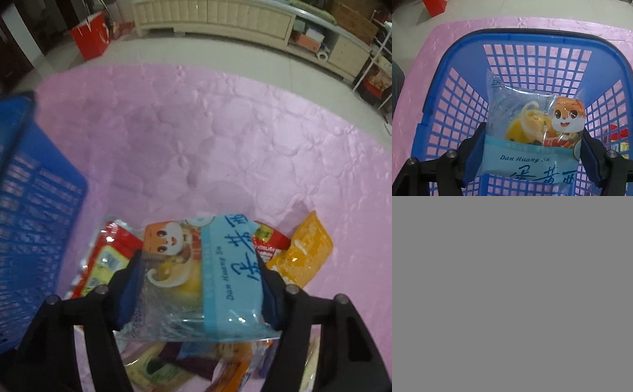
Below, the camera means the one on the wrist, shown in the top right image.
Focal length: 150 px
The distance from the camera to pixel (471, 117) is 18.2 centimetres.
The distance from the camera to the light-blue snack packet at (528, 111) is 10.0 centimetres.
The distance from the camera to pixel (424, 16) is 124.9 centimetres.
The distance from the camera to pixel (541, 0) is 103.5 centimetres.
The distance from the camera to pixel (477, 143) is 9.2 centimetres.
